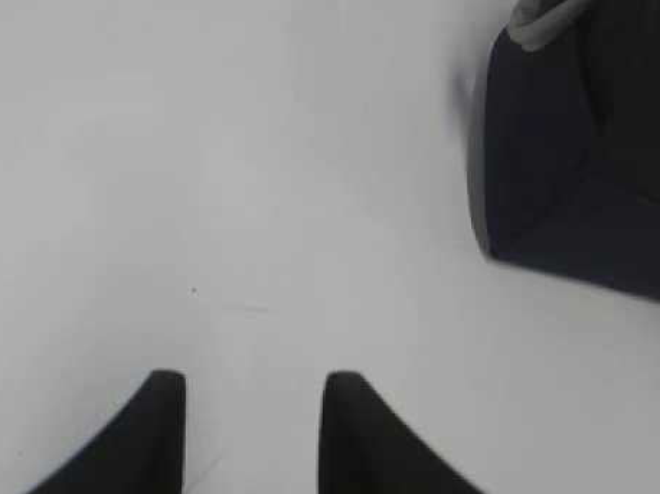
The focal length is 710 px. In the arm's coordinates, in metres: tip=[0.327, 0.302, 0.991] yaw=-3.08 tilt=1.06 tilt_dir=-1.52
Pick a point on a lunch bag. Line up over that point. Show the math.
Lunch bag: pixel (605, 146)
Going straight down, the gripper lands: below the image
Error right in the image ≈ 0.190 m
Error up in the image ≈ 0.233 m
Image right, in the arm's axes = (cos(yaw), sin(yaw)) = (cos(-3.08), sin(-3.08)) = (-0.998, -0.062)
Image up, in the arm's axes = (-sin(yaw), cos(yaw)) = (0.062, -0.998)
Move = error right × image right + error up × image up = 0.190 × (-0.998, -0.062) + 0.233 × (0.062, -0.998) = (-0.175, -0.244) m
Goal = tip + move = (0.327, 0.302) + (-0.175, -0.244) = (0.152, 0.058) m
Distance to move = √((-0.175)² + (-0.244)²) = 0.300 m
Lined up before the move (within 0.02 m)? 0.300 ≥ 0.02, so no
